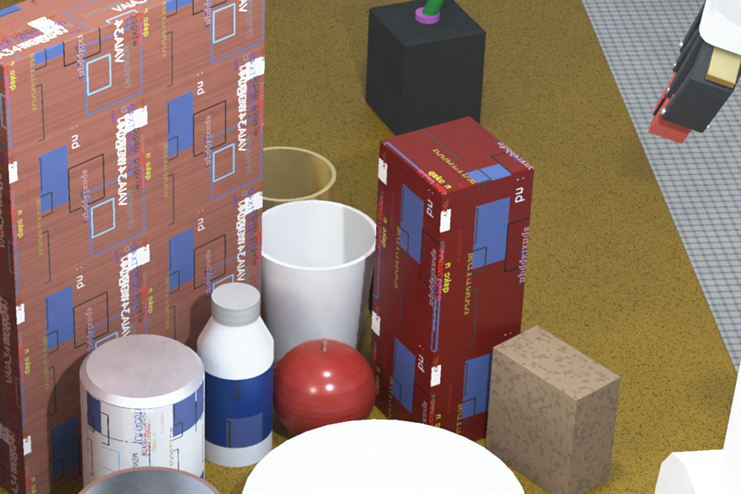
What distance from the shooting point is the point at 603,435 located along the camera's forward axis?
1.50m

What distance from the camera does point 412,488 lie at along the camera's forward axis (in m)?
1.50

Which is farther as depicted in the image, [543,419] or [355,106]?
[355,106]

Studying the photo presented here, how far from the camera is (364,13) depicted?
206.8 cm

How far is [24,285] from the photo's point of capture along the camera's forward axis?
140.6cm

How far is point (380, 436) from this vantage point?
4.960 ft

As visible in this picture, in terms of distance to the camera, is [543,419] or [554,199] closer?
[543,419]

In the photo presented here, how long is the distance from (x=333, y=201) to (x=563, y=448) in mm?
276

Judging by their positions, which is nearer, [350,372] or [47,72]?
[47,72]

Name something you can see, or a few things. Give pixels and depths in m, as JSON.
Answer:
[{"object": "box", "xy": [446, 272], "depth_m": 1.470}, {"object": "cup", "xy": [315, 292], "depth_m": 1.559}]

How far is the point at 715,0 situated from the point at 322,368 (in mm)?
380

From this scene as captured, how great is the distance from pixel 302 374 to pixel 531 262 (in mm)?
284

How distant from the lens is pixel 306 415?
59.79 inches

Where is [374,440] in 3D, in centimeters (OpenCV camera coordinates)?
(0.3, 12.2, 151.2)

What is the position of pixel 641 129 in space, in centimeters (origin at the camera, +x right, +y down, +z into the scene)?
(37.8, -16.4, 335.5)

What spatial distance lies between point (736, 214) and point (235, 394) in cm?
177.1

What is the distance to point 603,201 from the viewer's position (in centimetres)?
181.9

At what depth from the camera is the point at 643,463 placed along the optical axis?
1546 millimetres
